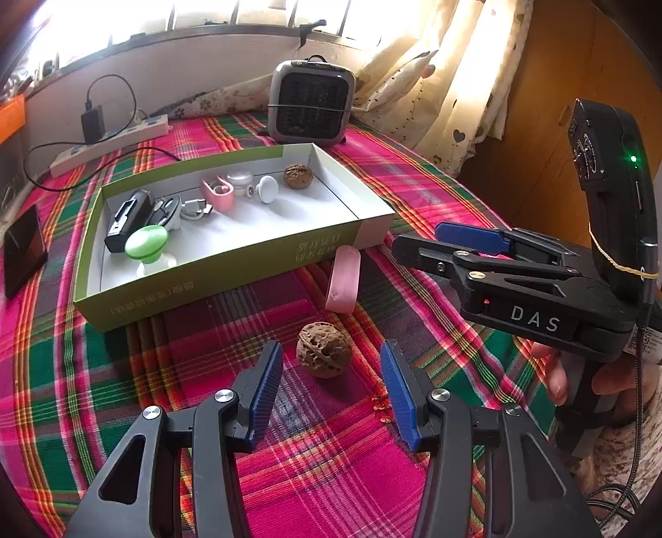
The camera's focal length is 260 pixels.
The white knob near (x=267, y=188) lies at a distance from the pink clip near (x=218, y=191) of about 49 millimetres.
Comparing the box near (x=232, y=275) and the plaid cloth near (x=323, y=476), the smaller distance from the camera belongs to the plaid cloth.
A gripper closing on the loose walnut near (x=324, y=350) needs an opening of about 29 millimetres.
Of the white knob near (x=267, y=188) and the pink case near (x=344, y=279), the more distant from the viewpoint is the white knob.
